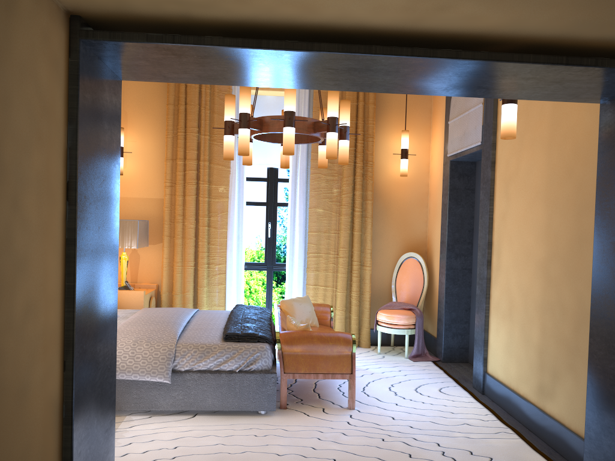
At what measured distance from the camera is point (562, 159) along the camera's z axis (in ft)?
11.6

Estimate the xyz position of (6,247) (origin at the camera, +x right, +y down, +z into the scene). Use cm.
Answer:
(-90, 2, 159)

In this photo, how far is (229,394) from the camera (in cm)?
389

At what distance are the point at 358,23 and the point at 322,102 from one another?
167 inches

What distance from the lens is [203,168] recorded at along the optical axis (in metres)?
6.06

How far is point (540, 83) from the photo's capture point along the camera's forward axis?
95.6 inches

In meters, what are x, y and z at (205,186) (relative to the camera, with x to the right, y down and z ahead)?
(-1.17, -0.62, 6.06)

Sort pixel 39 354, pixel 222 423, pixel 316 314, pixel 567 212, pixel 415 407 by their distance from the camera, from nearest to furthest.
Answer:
pixel 39 354 < pixel 567 212 < pixel 222 423 < pixel 415 407 < pixel 316 314

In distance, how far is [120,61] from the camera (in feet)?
7.52

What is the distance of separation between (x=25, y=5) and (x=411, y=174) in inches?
206

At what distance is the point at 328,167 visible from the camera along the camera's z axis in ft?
20.4

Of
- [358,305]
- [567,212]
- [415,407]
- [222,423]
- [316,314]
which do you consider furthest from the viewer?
[358,305]

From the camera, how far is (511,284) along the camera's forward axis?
13.8 ft

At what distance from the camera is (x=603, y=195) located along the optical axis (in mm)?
2724

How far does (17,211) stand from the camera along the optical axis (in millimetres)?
1648

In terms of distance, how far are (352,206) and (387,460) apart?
11.4ft

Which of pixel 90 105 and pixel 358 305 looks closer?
pixel 90 105

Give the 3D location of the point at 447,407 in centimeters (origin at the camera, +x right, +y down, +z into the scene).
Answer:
(112, 132, 425)

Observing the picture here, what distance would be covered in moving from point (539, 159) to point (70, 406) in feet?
11.1

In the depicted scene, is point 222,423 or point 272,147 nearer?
point 222,423

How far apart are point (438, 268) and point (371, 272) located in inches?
30.0

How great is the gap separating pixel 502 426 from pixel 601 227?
1813 millimetres

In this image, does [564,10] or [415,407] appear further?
[415,407]
